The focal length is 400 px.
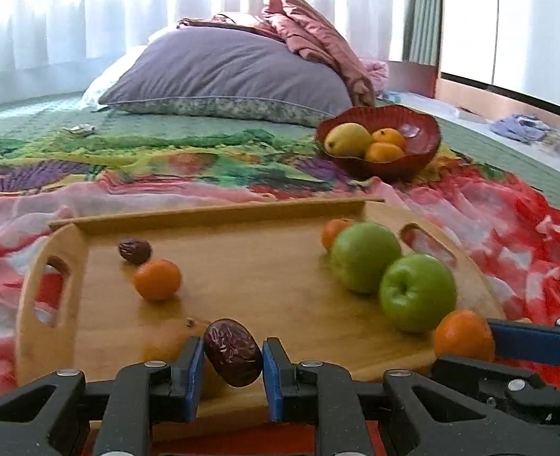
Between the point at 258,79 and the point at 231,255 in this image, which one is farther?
the point at 258,79

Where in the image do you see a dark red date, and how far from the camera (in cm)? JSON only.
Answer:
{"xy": [233, 352], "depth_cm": 14.1}

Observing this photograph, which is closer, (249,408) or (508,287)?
(249,408)

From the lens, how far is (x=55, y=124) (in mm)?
916

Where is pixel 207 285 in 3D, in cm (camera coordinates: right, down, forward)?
(-5.8, 4.7, 31.8)

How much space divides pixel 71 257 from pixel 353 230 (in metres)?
0.241

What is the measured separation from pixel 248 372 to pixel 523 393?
0.354 feet

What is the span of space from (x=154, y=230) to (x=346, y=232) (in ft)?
0.639

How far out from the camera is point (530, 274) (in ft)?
1.204

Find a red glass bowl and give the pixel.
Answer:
(426,129)

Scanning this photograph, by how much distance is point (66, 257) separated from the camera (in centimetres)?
30.8

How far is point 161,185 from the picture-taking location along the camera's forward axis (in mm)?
505

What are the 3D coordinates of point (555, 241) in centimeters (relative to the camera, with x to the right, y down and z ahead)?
(36.3, 1.2, 43.1)

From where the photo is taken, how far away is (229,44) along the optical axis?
1.007 metres

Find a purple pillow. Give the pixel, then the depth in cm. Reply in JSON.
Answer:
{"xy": [228, 73], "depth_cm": 95.9}

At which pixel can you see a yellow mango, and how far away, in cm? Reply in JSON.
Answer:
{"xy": [346, 138], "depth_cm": 63.0}

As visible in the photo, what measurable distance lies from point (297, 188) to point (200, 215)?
17.3 cm

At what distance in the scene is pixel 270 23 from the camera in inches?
45.62

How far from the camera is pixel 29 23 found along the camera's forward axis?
1.272 m

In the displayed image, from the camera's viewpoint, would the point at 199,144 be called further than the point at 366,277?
Yes

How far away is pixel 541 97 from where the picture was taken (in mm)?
1138

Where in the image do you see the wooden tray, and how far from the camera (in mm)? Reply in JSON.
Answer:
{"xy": [238, 282], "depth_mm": 328}
